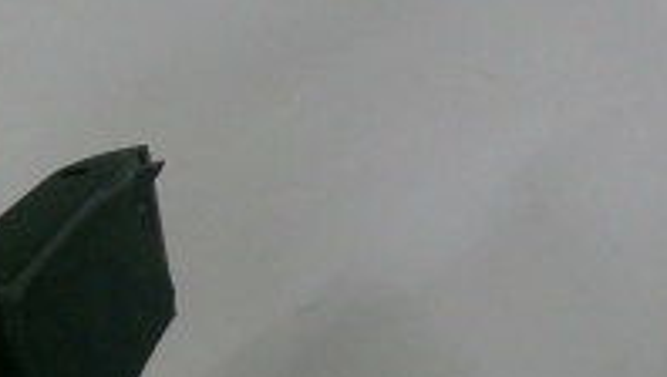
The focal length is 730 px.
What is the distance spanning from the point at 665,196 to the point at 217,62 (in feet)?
0.325

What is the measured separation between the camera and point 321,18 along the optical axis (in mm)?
169

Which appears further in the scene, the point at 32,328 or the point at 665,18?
the point at 665,18

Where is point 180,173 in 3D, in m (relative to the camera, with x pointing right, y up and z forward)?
(-0.030, 0.003, 0.150)

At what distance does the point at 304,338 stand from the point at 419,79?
0.208ft

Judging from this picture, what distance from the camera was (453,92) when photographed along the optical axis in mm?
160

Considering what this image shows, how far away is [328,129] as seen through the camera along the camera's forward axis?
15.5 centimetres

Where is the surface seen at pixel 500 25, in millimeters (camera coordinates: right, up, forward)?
(39, 37, 170)

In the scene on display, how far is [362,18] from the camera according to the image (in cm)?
17.0

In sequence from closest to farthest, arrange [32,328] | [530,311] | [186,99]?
[32,328], [530,311], [186,99]

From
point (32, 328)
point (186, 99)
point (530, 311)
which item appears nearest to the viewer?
point (32, 328)

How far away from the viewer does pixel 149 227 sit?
10.1 centimetres

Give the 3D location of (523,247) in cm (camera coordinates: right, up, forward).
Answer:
(3.8, -1.2, 14.2)

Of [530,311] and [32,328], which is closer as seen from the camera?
[32,328]

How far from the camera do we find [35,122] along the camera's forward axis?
155 mm

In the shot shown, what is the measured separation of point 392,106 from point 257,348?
0.060 m

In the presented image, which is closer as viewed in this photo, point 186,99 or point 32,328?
point 32,328

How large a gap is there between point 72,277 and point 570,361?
91mm

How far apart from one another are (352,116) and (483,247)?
0.040 metres

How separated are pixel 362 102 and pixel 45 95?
6.5 centimetres

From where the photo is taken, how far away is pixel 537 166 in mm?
151

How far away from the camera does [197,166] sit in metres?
0.150

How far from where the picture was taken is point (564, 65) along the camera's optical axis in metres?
0.164
